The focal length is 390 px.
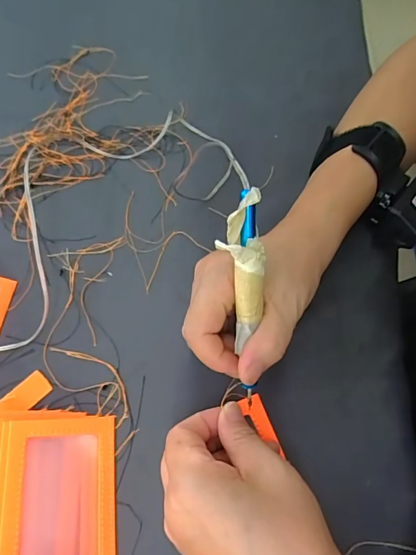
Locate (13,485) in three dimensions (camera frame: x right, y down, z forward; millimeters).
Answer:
(-116, 125, 231)

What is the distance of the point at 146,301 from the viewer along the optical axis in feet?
1.026

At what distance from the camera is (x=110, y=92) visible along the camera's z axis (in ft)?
1.410

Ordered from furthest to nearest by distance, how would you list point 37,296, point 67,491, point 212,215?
1. point 212,215
2. point 37,296
3. point 67,491

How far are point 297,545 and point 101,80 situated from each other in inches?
17.90

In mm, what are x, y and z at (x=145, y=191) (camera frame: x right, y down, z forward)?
(-56, -77, 366)

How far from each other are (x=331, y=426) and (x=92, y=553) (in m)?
0.169

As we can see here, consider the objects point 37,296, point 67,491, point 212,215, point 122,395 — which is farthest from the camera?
point 212,215

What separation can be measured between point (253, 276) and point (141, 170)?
0.200 metres

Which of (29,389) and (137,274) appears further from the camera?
(137,274)

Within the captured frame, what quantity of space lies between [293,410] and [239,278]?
0.354ft

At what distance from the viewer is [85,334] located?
0.994 ft

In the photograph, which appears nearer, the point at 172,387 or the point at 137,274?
the point at 172,387

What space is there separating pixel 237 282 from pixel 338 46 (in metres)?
0.350

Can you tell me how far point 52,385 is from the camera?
0.938 feet

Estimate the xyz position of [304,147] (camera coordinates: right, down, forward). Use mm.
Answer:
(90, -119, 371)

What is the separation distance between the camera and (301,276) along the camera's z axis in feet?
0.816

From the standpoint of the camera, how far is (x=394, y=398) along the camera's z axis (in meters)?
0.255

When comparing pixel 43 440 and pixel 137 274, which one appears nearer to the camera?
pixel 43 440

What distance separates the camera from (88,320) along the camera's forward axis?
308 mm

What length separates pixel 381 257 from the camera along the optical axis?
309mm

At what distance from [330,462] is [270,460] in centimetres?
6.3

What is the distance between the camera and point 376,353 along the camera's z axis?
0.885 feet
